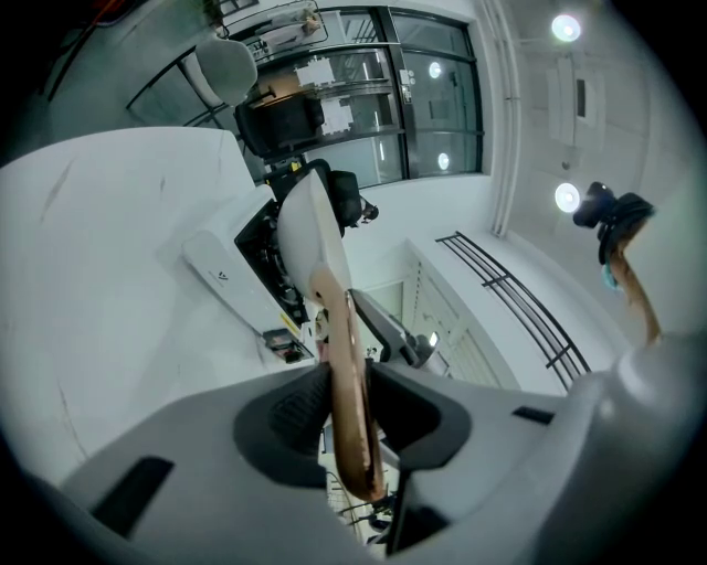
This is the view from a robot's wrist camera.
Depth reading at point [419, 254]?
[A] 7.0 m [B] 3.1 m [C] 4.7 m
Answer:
[B] 3.1 m
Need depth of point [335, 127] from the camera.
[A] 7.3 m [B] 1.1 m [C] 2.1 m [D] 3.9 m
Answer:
[C] 2.1 m
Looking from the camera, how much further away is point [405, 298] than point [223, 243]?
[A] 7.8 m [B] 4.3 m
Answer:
[B] 4.3 m
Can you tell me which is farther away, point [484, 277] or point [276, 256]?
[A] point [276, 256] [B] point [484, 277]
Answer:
[B] point [484, 277]
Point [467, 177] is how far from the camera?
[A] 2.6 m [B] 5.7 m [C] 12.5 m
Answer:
[A] 2.6 m
